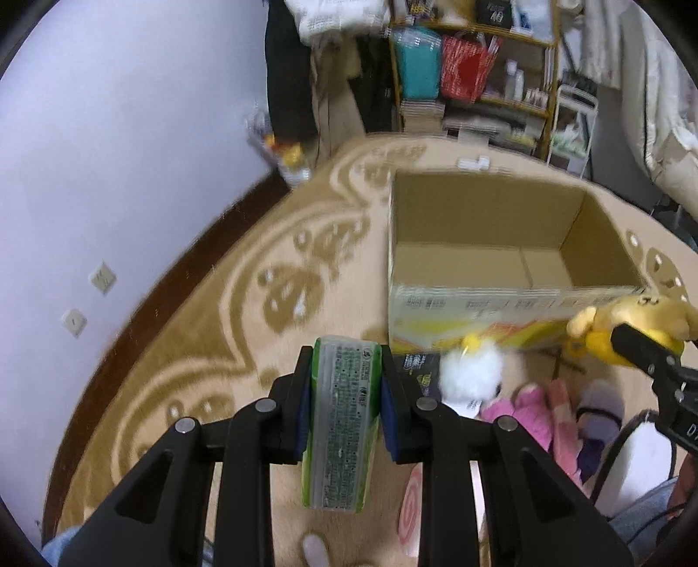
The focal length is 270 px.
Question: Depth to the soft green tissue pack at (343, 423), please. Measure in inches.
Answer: The depth is 3.5 inches.

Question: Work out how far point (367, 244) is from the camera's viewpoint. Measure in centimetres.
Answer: The camera is 34.3 centimetres from point (367, 244).

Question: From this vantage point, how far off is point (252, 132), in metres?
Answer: Its depth is about 0.970 metres.

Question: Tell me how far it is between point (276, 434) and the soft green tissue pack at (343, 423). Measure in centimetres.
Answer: Looks like 3.0 centimetres.

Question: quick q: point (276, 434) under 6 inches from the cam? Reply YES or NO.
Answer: YES

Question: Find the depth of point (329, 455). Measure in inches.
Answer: Approximately 3.4 inches.

